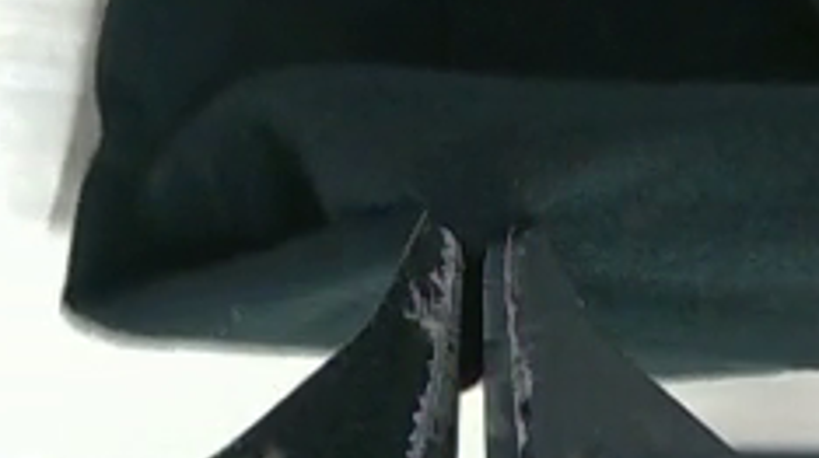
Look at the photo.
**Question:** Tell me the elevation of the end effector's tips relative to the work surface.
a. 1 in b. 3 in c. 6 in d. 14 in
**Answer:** c.

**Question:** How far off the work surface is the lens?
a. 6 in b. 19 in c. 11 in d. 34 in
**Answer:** c.

